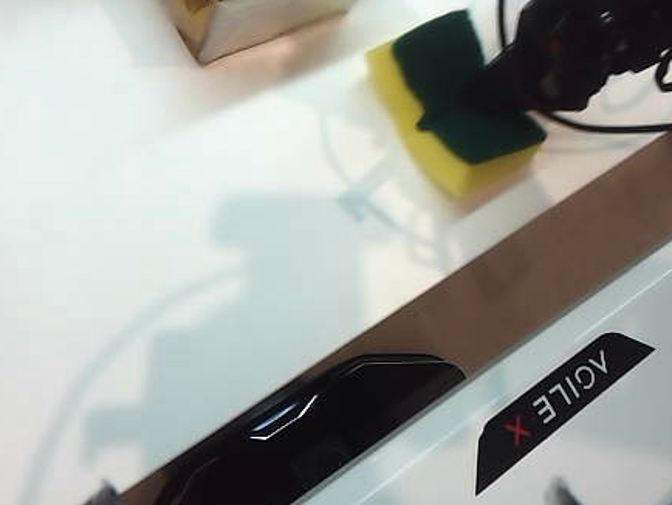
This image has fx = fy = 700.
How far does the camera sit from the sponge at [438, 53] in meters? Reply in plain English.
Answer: Relative to the camera, the sponge at [438, 53] sits at a depth of 0.403 metres.
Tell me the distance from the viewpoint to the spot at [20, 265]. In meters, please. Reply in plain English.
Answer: From where the picture was taken, the spot at [20, 265] is about 0.334 metres away.
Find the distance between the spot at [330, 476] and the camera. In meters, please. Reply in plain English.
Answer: The range from the camera to the spot at [330, 476] is 0.370 metres.
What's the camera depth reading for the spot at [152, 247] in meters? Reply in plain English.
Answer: Measured from the camera, the spot at [152, 247] is 0.352 metres away.
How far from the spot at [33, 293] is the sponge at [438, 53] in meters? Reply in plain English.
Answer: The Euclidean distance from the sponge at [438, 53] to the spot at [33, 293] measures 0.247 metres.
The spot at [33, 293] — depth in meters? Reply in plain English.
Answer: The camera is separated from the spot at [33, 293] by 0.333 metres.
